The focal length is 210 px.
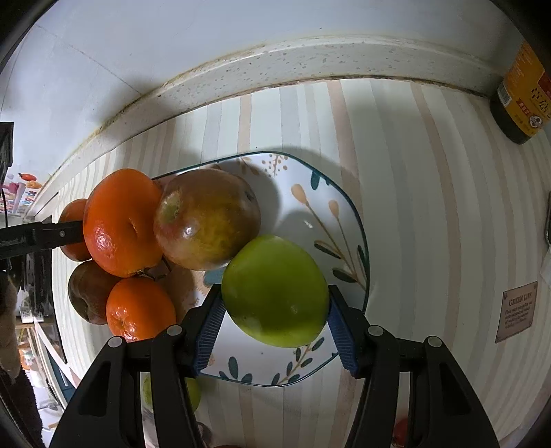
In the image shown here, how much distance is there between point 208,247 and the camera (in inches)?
4.20

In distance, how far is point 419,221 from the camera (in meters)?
0.13

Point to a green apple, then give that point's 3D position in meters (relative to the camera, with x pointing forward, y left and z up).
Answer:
(276, 289), at (0.091, -0.001, -0.024)

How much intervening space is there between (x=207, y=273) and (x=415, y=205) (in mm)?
165

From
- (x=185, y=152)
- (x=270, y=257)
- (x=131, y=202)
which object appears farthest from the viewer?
(x=185, y=152)

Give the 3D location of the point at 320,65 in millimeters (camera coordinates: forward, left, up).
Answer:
(143, -40, 150)

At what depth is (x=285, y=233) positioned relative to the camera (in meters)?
0.14

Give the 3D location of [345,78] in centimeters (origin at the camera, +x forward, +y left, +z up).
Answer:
(15.1, -6.6, 14.5)

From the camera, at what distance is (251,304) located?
0.09m

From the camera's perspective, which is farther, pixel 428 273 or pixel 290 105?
pixel 290 105

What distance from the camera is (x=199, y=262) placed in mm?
112

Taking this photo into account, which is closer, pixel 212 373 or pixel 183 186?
pixel 183 186

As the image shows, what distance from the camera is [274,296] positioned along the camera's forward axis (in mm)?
90

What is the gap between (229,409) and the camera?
5.88 inches

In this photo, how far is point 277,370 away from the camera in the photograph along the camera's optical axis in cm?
12.1

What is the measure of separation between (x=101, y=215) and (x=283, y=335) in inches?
5.36

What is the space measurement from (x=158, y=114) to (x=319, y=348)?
0.901 ft

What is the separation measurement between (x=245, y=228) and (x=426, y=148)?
0.499 feet

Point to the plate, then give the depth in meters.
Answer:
[344, 207], 0.117 meters
